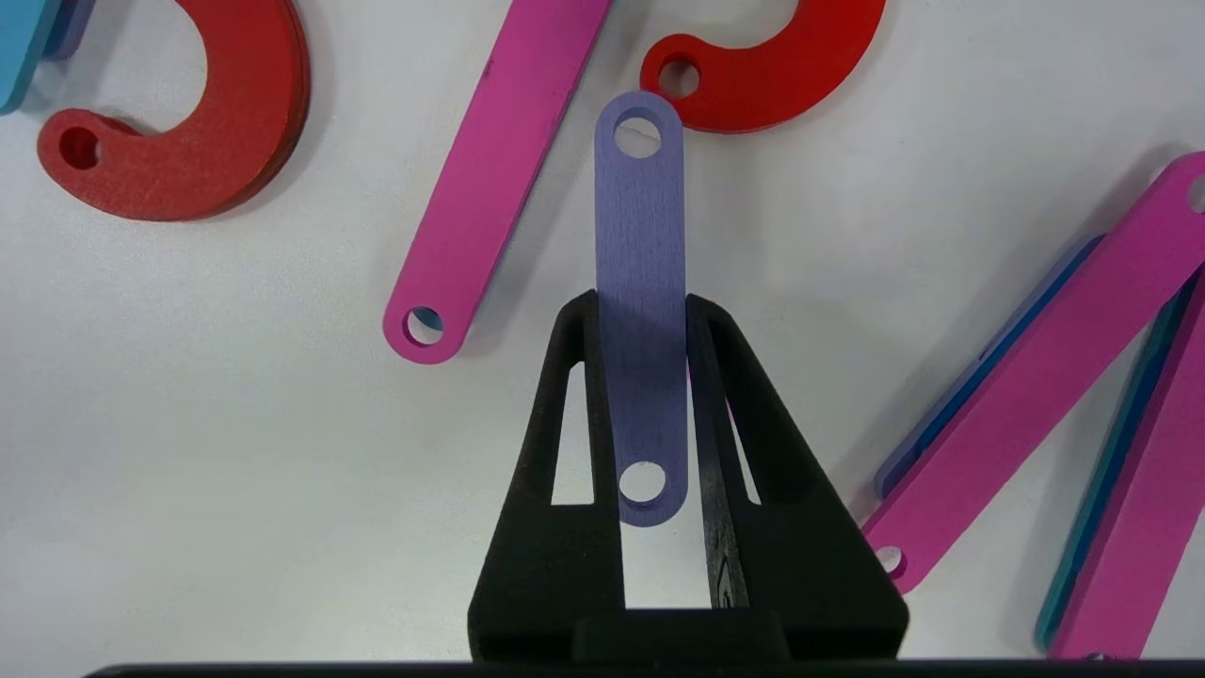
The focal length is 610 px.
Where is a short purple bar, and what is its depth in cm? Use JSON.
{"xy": [640, 226], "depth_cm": 12.3}
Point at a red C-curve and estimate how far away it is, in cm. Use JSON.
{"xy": [772, 75], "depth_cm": 13.8}
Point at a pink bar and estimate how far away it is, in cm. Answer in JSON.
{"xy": [499, 169], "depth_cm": 13.7}
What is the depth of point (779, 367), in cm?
15.5
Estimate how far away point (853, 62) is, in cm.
13.8
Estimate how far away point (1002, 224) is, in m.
0.150
